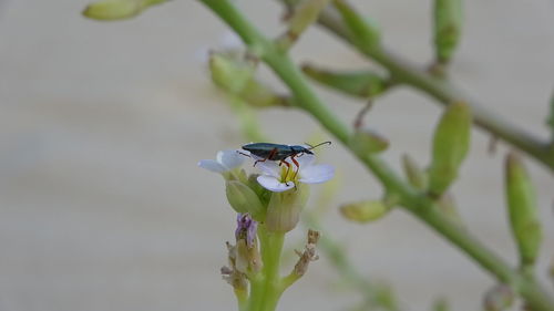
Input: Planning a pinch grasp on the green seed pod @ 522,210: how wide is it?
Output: 0.5 cm
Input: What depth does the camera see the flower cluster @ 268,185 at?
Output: 13.1 cm
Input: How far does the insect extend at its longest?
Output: 1.1 cm
